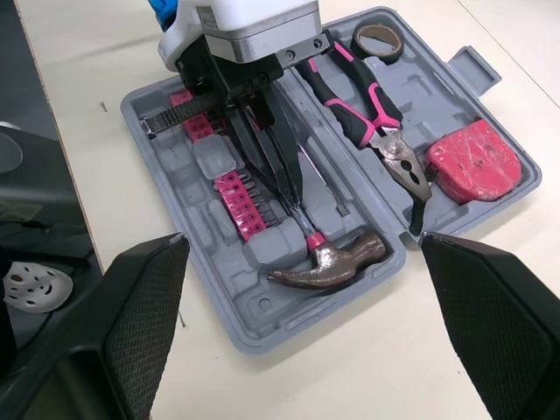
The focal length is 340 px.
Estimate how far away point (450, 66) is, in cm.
27.4
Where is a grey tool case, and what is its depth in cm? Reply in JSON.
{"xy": [436, 94], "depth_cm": 28.1}
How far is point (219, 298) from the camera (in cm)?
18.9
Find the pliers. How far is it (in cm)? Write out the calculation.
Location: (378, 131)
Endpoints: (358, 147), (402, 117)
Size in the image = sqrt((402 - 358)^2 + (147 - 117)^2) = 53 px
True size ≈ 4.1 cm
Distance = focal length * true size / size in the image = 340 * 4.1 / 53 = 26.3 cm
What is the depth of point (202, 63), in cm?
18.5
